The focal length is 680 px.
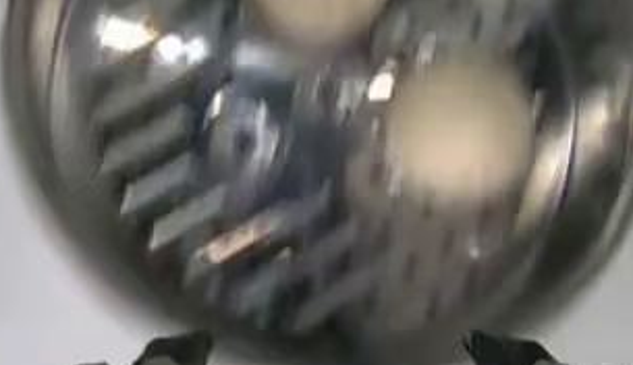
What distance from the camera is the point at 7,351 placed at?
1.500 feet

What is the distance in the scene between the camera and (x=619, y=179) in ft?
0.995

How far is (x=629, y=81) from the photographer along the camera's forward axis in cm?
31.0

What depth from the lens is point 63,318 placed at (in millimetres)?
466

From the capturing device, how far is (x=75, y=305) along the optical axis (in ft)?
1.537

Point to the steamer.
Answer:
[140, 173]

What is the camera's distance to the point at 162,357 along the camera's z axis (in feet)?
0.586

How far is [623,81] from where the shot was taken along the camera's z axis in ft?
1.022

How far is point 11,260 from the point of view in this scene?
46.8cm
